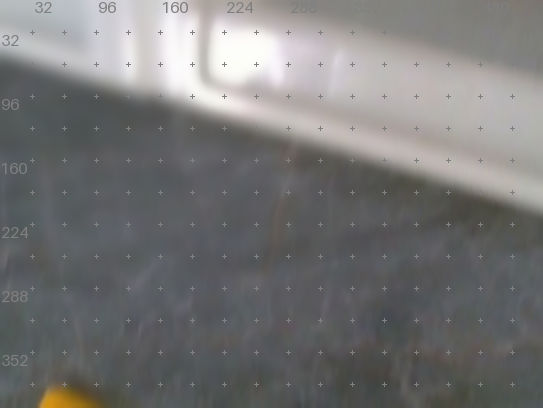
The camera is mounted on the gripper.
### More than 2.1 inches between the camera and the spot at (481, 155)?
yes

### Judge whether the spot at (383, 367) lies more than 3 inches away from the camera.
yes

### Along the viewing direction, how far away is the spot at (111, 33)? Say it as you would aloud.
six inches

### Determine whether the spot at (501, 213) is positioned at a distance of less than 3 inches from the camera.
no

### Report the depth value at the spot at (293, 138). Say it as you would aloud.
seven inches

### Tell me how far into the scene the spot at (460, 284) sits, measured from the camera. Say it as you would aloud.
six inches

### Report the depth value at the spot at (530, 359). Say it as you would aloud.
six inches

